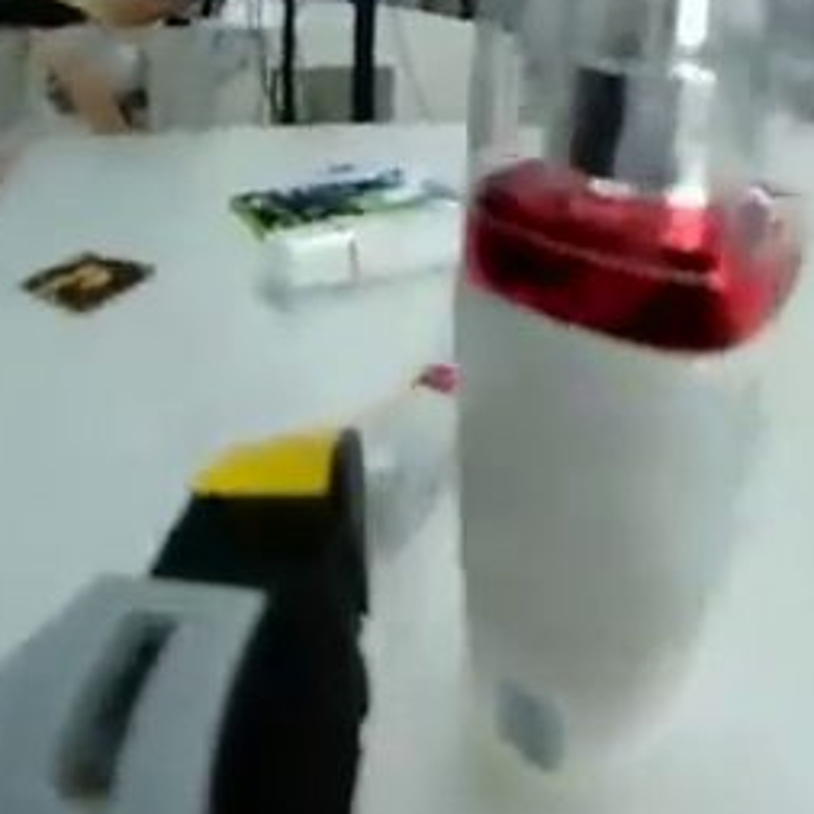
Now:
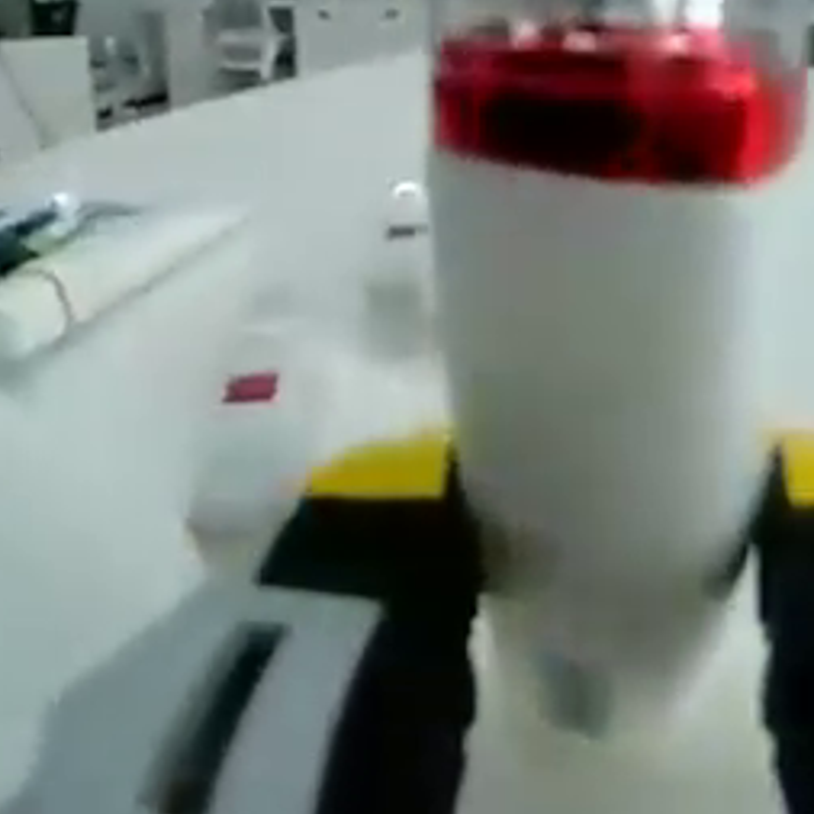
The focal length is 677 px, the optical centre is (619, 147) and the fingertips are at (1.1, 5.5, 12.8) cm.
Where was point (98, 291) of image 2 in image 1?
[397, 257]
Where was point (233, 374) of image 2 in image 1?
[432, 362]
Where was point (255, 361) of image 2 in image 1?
[446, 358]
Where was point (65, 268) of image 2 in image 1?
[370, 230]
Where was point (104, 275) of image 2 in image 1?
[406, 245]
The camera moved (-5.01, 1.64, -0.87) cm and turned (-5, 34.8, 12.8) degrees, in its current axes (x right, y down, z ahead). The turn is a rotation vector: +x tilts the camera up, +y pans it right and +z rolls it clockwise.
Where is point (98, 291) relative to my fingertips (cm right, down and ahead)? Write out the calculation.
Match in image 1: (397, 257)
Lens distortion: too large to triangulate
Depth ≈ 22.4 cm
Right of the camera ≈ -22.6 cm
Down from the camera ≈ 6.3 cm
From the fingertips = (right, down, depth) - fingertips = (-22.6, 6.3, 22.4) - (1.1, 5.5, 12.8) = (-23.7, 0.8, 9.6) cm
Would the fingertips close on that exact spot? no
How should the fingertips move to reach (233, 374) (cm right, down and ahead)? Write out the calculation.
Match in image 1: (432, 362)
Lens distortion: too large to triangulate
Depth ≈ 16.2 cm
Right of the camera ≈ -11.0 cm
Down from the camera ≈ 6.5 cm
From the fingertips = (right, down, depth) - fingertips = (-11.0, 6.5, 16.2) - (1.1, 5.5, 12.8) = (-12.1, 1.0, 3.4) cm
Would the fingertips close on that exact spot? no
